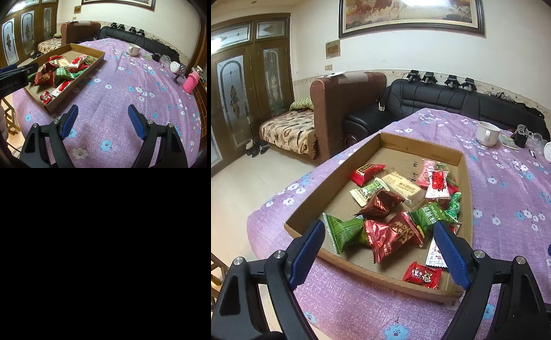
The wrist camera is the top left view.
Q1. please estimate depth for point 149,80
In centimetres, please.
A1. 27.8 centimetres

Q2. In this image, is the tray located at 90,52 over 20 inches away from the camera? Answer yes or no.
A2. no

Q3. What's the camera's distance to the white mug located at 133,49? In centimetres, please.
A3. 40.1 centimetres

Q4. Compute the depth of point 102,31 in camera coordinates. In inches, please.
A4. 55.8 inches

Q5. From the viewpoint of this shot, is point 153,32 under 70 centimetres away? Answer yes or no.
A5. no

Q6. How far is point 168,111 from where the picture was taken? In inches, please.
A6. 7.0 inches

